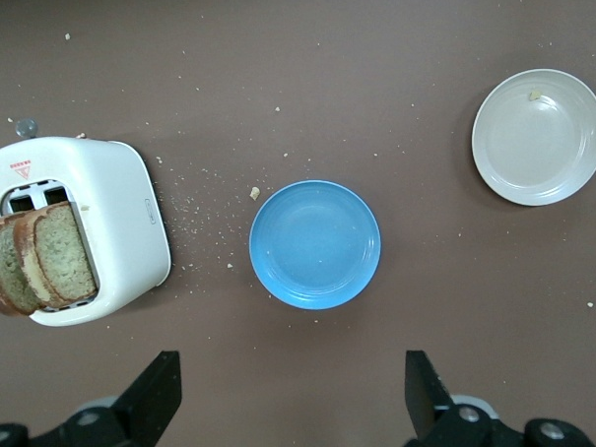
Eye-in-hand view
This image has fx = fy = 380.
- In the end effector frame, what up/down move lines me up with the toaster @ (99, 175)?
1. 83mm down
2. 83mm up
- 2
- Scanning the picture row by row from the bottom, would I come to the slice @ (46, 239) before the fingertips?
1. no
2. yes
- 1
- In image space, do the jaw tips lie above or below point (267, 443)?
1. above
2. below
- 1
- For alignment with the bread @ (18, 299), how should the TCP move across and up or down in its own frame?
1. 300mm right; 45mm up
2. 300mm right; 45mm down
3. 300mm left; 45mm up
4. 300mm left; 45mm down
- 4
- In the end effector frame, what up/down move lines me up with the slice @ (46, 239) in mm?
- 16mm up
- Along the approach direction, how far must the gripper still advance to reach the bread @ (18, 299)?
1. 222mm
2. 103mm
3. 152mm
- 1
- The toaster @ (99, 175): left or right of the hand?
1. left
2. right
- 1
